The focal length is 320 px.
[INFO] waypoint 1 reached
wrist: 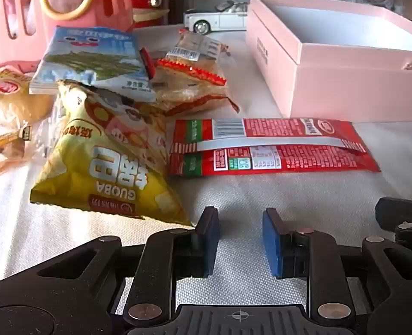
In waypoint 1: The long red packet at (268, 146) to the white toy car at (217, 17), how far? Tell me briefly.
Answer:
About 28.4 cm apart.
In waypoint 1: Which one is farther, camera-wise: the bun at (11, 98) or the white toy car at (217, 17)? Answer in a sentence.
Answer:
The white toy car is farther.
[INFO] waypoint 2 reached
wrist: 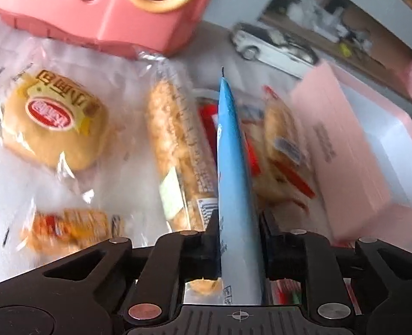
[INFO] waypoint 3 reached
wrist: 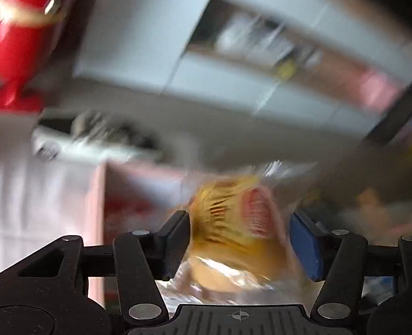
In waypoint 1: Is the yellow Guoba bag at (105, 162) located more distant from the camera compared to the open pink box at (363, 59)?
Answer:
No
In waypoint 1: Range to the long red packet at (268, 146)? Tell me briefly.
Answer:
Looks like 20.7 cm.
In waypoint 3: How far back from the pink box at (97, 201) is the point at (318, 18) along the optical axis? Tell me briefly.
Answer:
Roughly 118.2 cm farther from the camera.
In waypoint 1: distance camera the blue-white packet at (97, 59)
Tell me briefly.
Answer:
Depth: 23.1 cm.
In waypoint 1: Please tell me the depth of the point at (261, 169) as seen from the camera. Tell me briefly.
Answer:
Estimated at 19.5 cm.
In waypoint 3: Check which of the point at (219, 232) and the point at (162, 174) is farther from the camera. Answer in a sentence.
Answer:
I think the point at (162, 174).
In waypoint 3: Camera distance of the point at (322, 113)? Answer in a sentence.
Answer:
That's 199.5 cm.
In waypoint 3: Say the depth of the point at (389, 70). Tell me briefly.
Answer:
Close to 187.4 cm.
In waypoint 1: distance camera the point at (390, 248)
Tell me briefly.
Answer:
8.0 cm.
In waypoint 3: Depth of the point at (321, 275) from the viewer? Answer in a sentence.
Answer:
That's 9.9 cm.
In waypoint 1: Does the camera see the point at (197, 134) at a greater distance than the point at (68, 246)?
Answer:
Yes
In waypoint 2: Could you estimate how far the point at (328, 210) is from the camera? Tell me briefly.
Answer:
27.7 cm.
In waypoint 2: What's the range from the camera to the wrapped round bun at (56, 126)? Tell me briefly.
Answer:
About 15.4 cm from the camera.
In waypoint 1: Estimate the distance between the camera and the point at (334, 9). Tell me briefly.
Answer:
Roughly 35.8 cm.
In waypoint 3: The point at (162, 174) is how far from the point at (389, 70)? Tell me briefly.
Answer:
About 211.2 cm, straight-line.
